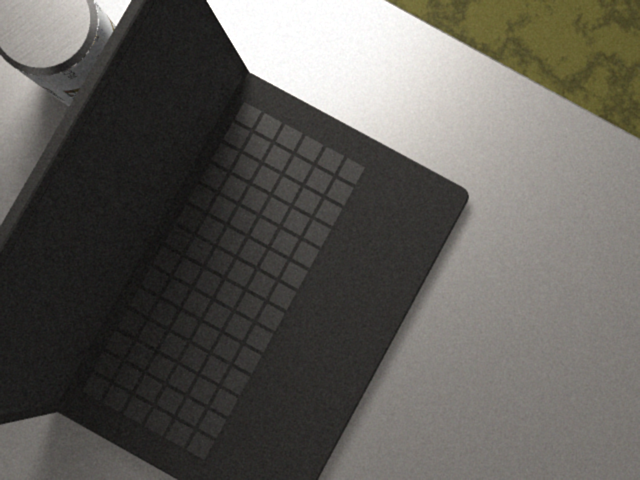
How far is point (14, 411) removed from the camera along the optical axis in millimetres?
501

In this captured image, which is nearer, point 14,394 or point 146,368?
point 14,394

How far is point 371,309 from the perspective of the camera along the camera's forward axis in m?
0.577

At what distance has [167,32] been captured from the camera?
43.9cm

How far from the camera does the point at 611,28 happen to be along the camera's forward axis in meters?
1.463

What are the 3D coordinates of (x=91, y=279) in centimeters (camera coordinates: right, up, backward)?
(-16.0, -2.8, -51.0)

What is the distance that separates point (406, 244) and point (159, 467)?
0.262m

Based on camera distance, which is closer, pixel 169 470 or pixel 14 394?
pixel 14 394

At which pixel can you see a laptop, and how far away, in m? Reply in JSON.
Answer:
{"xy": [208, 259], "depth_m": 0.579}

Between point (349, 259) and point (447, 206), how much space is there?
0.089m

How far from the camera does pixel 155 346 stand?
574 mm

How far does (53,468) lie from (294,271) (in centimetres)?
24.9

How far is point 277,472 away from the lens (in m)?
0.568

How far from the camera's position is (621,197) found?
595 millimetres

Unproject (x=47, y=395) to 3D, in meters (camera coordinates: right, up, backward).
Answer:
(-0.202, -0.115, -0.539)

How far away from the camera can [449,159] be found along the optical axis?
59.7 centimetres

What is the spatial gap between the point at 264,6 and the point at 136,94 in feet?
0.676
